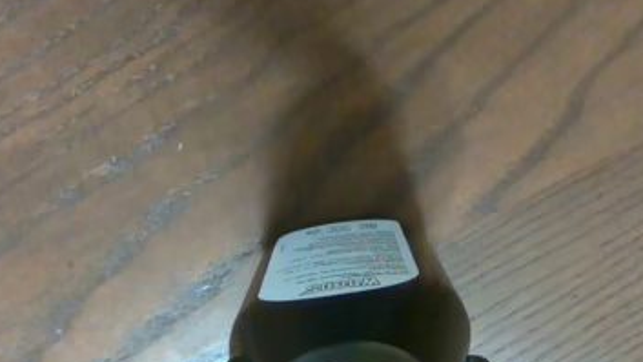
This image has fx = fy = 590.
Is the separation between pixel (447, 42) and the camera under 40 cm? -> yes
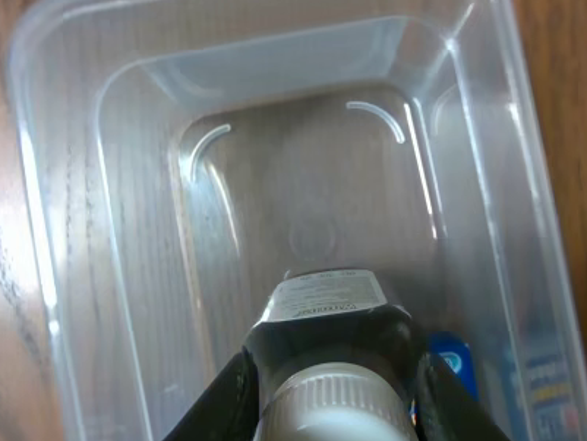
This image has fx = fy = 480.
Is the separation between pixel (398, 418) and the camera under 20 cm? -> yes
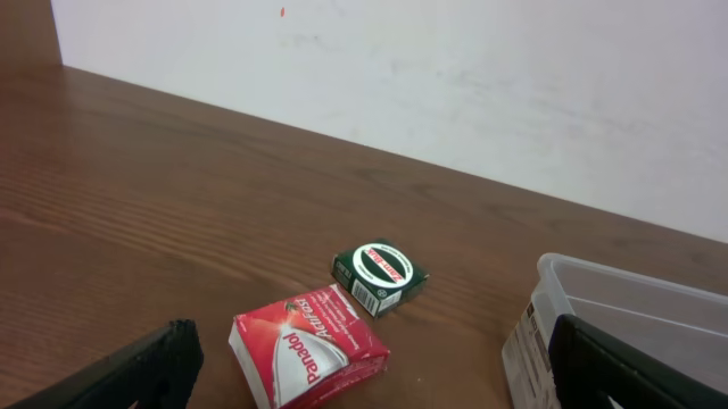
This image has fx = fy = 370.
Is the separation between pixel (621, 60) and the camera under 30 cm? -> no
